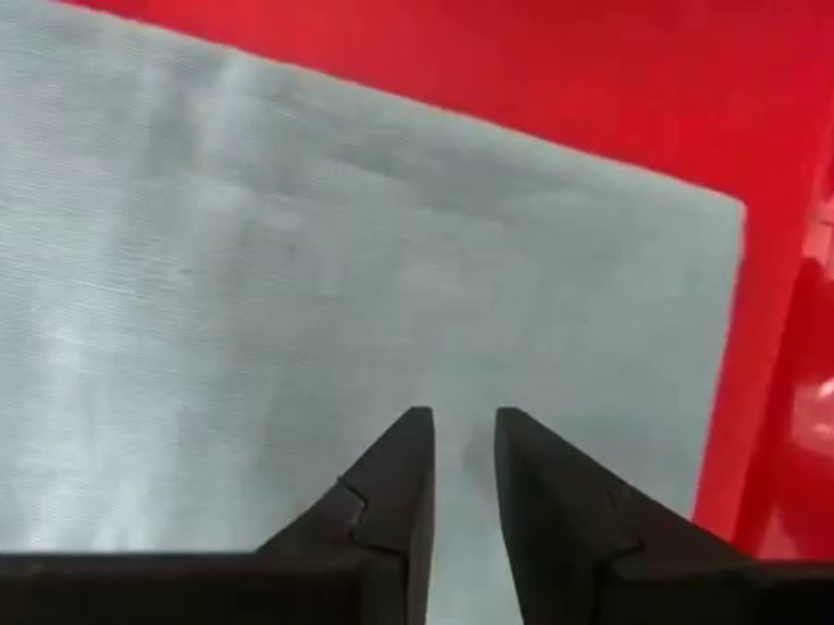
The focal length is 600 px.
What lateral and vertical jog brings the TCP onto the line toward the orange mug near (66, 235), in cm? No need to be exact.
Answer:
I don't see any orange mug in this image.
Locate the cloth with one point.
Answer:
(195, 296)
